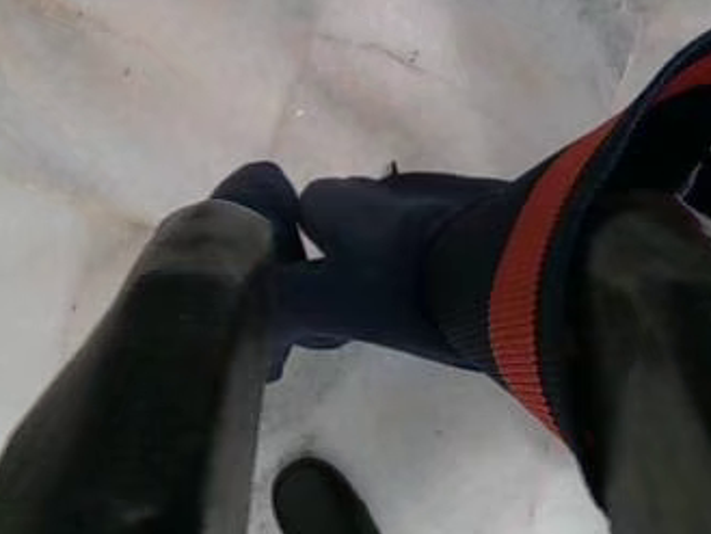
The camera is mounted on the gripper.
distance from camera to the spot at column 357, row 145: 0.759 m
depth at the spot at column 459, row 89: 0.769 m
the spot at column 22, row 171 distance to camera: 0.725 m
distance from camera to the spot at column 591, row 418: 0.083 m
